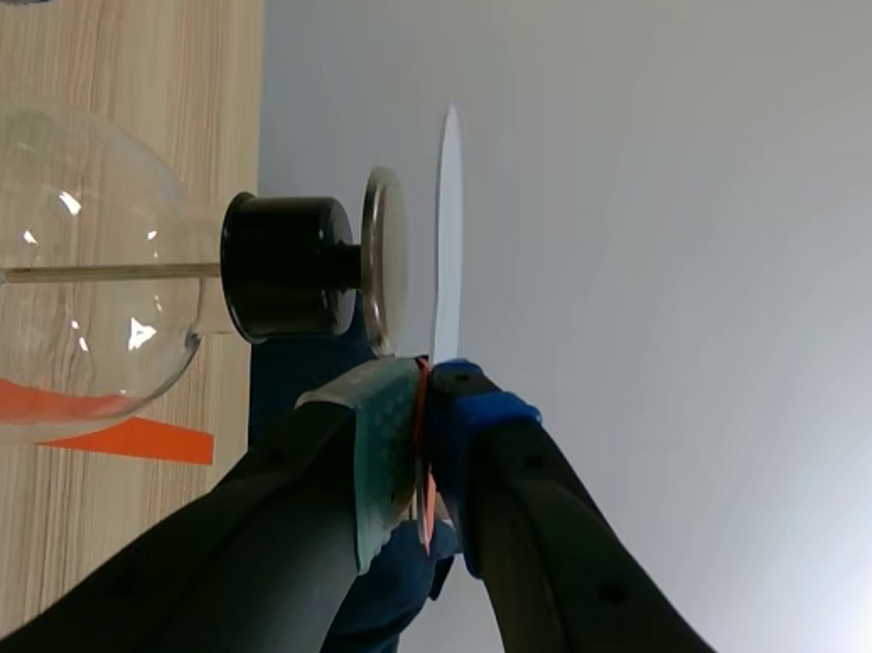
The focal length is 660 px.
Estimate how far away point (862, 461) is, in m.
1.202
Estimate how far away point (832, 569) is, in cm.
136.8
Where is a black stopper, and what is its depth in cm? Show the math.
Location: (290, 257)
Endpoints: (290, 198), (290, 334)
Span in pixels = 334 - 198 = 136 px
Actual span: about 3.4 cm
Distance from the camera = focal length * actual span / span in pixels = 660 * 3.4 / 136 = 16.5 cm
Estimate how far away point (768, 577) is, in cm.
138.2
